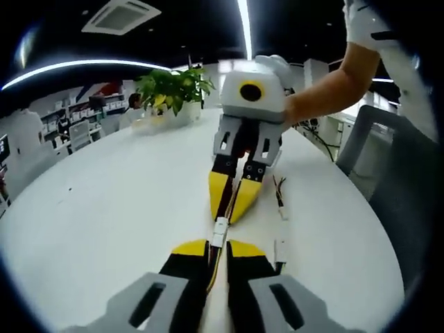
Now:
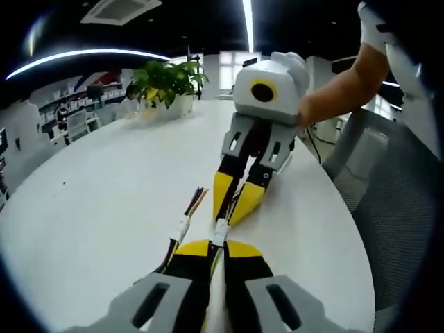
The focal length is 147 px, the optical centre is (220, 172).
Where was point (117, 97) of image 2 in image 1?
[119, 108]
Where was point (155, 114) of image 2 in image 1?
[162, 121]
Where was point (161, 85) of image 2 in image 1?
[169, 92]
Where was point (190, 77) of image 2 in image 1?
[196, 84]
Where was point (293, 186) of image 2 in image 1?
[314, 183]
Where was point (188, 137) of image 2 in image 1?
[201, 142]
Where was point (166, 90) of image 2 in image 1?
[173, 97]
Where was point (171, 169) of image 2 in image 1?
[190, 172]
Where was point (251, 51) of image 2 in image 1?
[249, 59]
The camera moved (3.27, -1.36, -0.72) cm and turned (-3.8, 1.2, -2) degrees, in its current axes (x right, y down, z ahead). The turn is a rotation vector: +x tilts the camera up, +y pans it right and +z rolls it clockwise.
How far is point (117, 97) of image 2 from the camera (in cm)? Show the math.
In image 1: (119, 108)
Lens distortion: too large to triangulate
Estimated depth ~ 411.3 cm
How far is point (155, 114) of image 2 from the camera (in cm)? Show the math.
In image 1: (162, 121)
Lens distortion: too large to triangulate
Estimated depth ~ 58.5 cm
